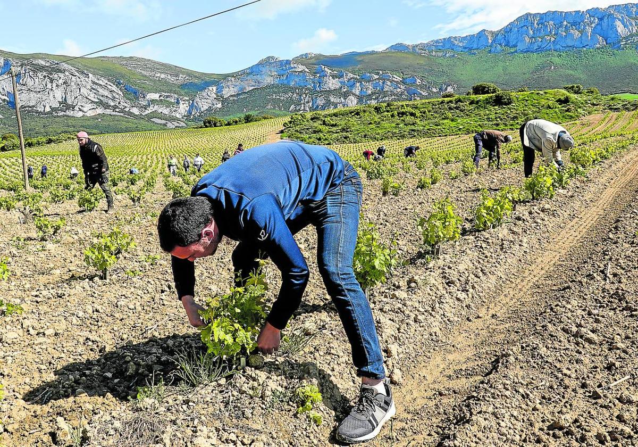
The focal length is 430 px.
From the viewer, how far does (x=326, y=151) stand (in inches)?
105

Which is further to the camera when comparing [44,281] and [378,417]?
[44,281]

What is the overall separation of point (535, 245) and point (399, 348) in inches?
143

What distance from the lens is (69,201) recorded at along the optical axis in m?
13.9

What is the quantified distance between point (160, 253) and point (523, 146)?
7861 millimetres

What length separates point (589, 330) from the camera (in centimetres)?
369

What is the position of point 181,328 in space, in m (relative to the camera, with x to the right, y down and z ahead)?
(-1.28, 0.97, 3.99)

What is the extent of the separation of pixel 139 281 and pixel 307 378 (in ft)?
10.5

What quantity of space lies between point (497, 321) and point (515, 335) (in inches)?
15.1

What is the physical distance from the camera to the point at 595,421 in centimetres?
265

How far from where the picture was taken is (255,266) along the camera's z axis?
129 inches

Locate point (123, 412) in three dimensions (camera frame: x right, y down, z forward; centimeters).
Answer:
(-122, 118, 269)

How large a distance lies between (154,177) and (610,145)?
800 inches

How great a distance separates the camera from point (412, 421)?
114 inches

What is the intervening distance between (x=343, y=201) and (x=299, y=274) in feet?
2.00

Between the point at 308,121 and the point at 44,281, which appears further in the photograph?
the point at 308,121

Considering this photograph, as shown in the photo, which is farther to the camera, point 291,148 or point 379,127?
point 379,127

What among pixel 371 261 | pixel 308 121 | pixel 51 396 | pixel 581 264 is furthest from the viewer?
pixel 308 121

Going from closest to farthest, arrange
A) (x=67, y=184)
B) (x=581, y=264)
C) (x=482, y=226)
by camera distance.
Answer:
(x=581, y=264)
(x=482, y=226)
(x=67, y=184)

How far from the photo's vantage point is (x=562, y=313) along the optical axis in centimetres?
401

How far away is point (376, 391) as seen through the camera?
2625mm

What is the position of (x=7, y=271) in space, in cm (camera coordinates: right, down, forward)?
(-354, 54, 489)

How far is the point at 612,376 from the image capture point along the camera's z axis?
3066 millimetres
